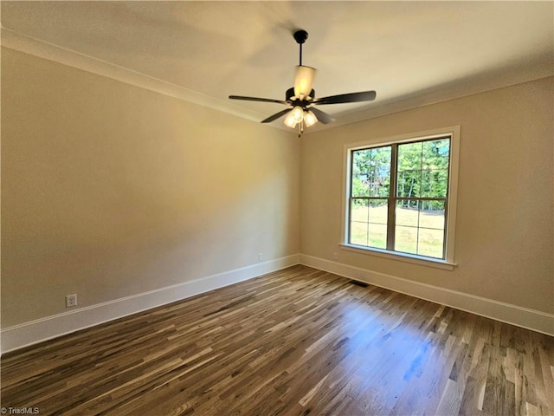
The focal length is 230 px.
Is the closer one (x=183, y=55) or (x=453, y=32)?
(x=453, y=32)

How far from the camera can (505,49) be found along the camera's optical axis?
2.17m

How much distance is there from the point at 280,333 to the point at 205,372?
81 centimetres

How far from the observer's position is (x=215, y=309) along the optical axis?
2879 mm

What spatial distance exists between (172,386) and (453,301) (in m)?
3.35

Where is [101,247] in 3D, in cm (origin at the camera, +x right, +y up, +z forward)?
(-194, -44, 254)

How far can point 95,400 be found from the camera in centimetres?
159

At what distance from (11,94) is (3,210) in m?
1.03

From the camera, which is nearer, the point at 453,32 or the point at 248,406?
the point at 248,406

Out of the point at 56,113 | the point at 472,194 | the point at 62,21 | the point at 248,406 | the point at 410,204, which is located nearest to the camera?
the point at 248,406

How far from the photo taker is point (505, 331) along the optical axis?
247cm

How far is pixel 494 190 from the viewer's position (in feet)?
8.91

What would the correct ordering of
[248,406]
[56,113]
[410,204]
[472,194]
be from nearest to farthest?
[248,406]
[56,113]
[472,194]
[410,204]

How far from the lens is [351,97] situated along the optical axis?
2.01 metres

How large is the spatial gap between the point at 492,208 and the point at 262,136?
3380 millimetres

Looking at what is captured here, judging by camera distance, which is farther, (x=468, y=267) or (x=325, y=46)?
(x=468, y=267)

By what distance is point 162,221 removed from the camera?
2967mm

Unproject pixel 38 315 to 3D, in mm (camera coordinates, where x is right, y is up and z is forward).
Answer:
(-2292, -1027, 2205)

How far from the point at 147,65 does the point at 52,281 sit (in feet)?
7.96

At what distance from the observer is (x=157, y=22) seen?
1.88 m

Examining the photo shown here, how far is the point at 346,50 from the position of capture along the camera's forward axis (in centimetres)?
222

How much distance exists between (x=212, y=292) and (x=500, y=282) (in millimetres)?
3662

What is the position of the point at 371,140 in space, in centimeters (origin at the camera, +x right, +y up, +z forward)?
(155, 110, 376)
